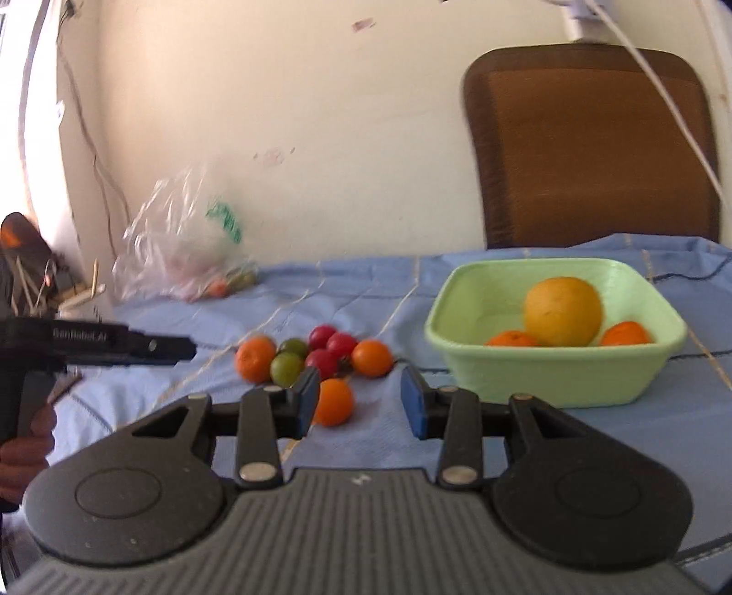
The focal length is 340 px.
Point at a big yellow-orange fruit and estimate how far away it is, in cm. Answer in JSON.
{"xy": [563, 311], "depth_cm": 19.5}
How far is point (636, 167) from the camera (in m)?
0.30
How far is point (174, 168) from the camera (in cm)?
62.1
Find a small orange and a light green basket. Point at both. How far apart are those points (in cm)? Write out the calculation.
Small orange: pixel (334, 402), depth ≈ 20.5 cm
Light green basket: pixel (467, 362), depth ≈ 18.2 cm
Offset across the image ≈ 8.1 cm
Depth offset = 20.5 - 18.2 = 2.3 cm
Straight-line distance = √(offset across the image² + depth offset²) = √(8.1² + 2.3²) = 8.4 cm
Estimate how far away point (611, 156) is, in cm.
31.4
